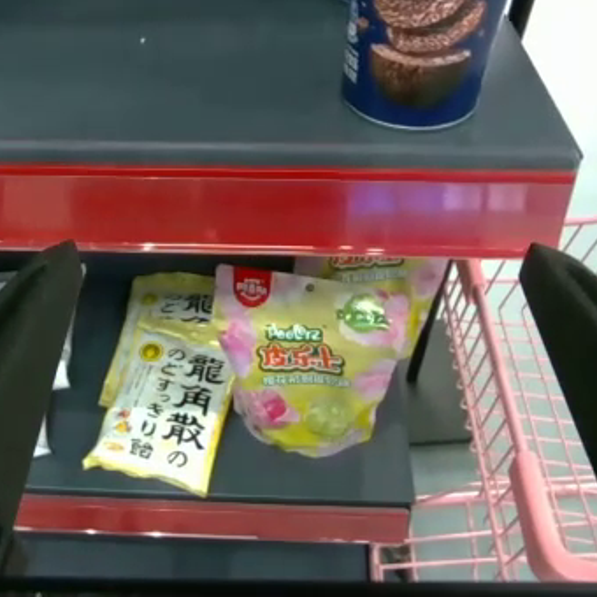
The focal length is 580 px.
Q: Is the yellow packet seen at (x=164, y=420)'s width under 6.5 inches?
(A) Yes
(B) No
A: A
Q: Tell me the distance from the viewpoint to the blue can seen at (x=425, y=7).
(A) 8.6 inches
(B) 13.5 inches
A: A
